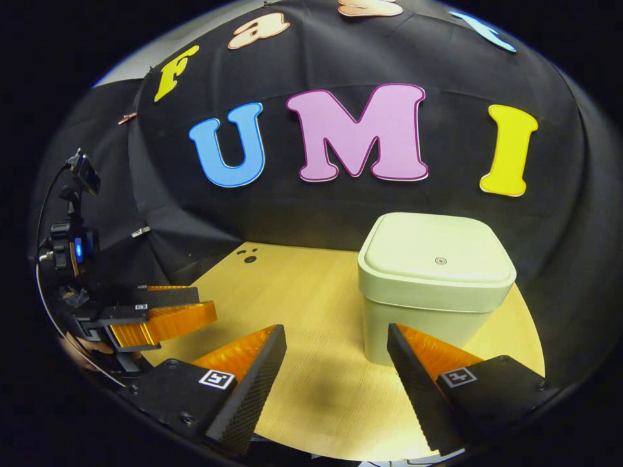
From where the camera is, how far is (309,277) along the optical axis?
635 millimetres

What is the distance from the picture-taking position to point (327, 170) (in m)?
0.559

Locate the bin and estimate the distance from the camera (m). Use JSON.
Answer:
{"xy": [435, 305], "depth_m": 0.182}

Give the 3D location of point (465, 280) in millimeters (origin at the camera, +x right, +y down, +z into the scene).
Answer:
(153, 53, 163)

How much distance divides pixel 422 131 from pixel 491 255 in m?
0.377

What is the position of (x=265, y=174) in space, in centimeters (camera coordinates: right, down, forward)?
(-15.2, -21.2, 63.7)

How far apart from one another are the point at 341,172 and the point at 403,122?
229 mm

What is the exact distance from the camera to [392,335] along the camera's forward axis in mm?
124

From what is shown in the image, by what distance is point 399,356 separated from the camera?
0.101 m

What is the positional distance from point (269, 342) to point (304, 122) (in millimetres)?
555

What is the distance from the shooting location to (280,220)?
0.760m

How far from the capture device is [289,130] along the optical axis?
0.516 meters

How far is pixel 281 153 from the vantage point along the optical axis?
56.9 centimetres

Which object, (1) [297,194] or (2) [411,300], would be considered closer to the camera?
(2) [411,300]

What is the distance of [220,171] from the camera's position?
66.7cm

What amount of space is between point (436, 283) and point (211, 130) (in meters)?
0.755

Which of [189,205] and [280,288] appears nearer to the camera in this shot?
[280,288]

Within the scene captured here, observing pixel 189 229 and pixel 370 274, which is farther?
pixel 189 229
